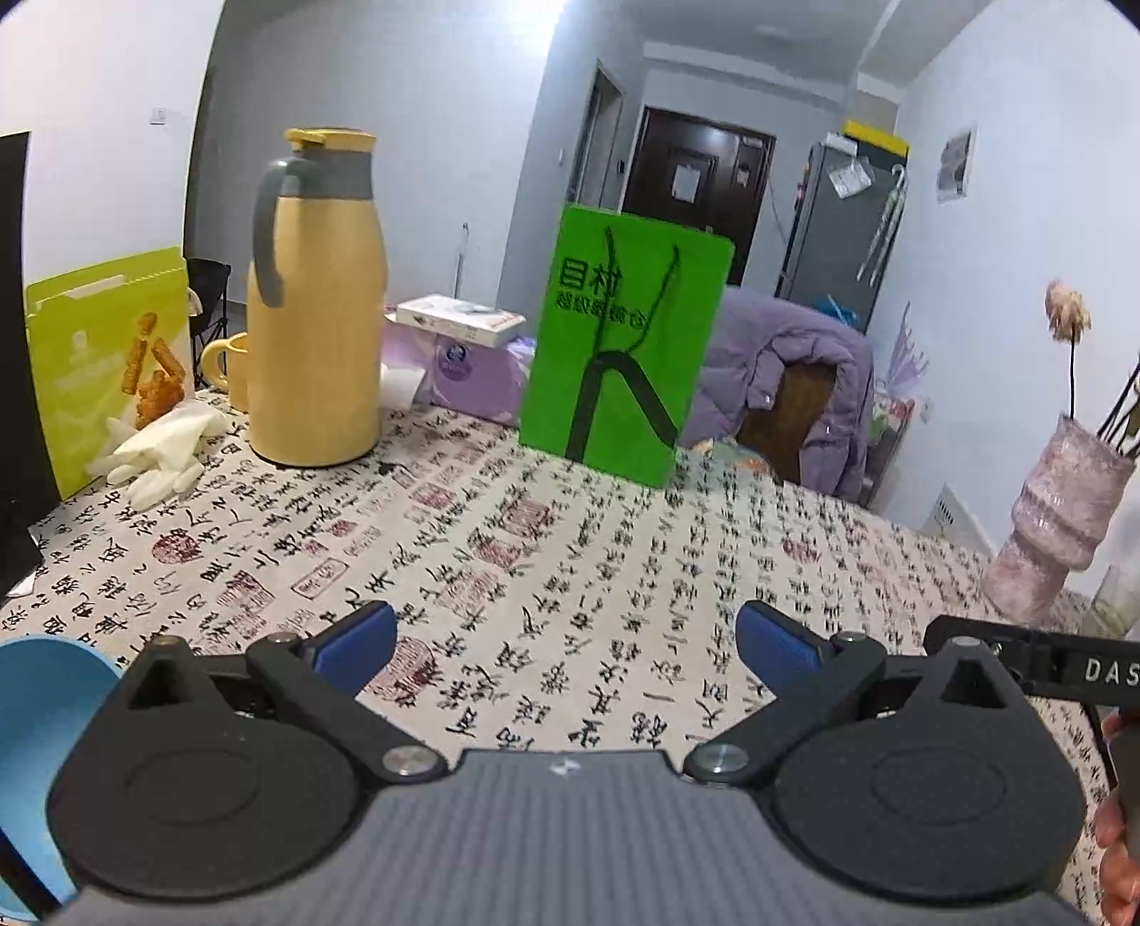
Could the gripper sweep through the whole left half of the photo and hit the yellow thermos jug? yes
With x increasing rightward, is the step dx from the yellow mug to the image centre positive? yes
